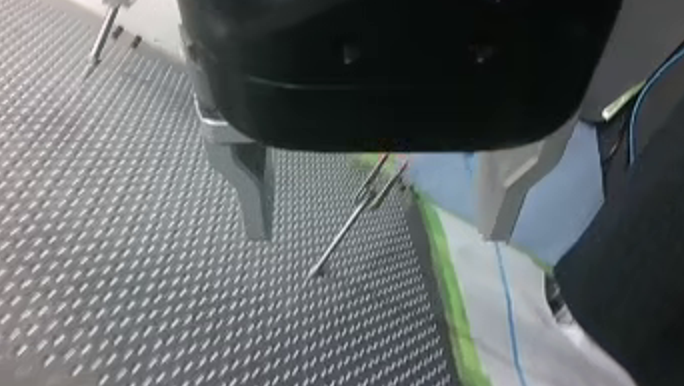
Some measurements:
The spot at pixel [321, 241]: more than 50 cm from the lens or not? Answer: yes
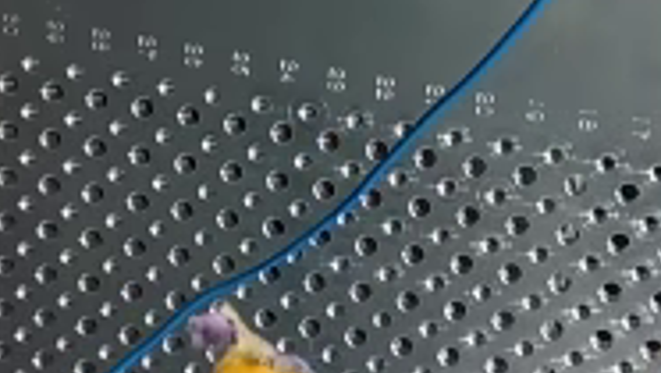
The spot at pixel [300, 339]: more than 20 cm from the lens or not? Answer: yes
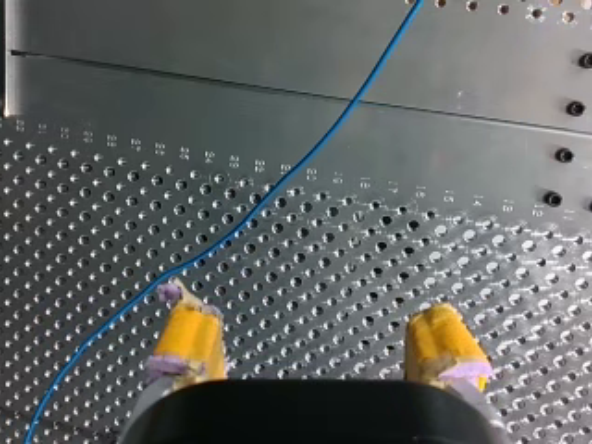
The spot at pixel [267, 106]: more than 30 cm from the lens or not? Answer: yes
